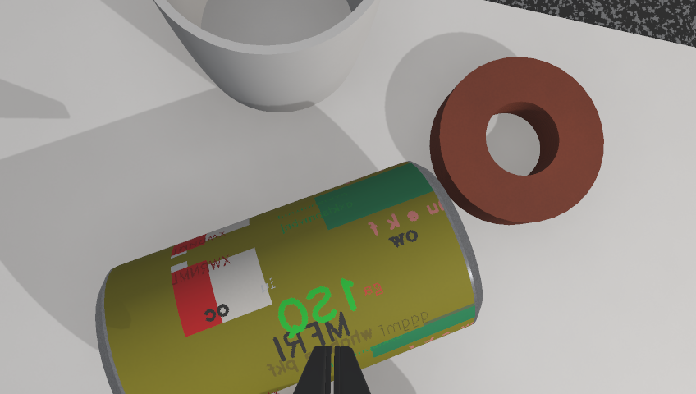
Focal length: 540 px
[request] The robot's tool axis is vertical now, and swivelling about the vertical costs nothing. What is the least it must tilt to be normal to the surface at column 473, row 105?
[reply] Approximately 0°.
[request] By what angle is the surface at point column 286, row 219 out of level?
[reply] Approximately 53°.
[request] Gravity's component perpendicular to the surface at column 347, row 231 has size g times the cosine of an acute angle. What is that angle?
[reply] Approximately 29°.
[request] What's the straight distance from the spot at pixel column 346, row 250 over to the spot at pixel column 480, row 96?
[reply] Approximately 3.9 inches.
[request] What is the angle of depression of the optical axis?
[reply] Approximately 83°.
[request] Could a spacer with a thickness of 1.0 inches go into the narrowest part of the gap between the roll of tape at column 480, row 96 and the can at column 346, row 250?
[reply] No.
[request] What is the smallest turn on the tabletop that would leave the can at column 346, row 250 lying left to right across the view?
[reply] Approximately 21°.
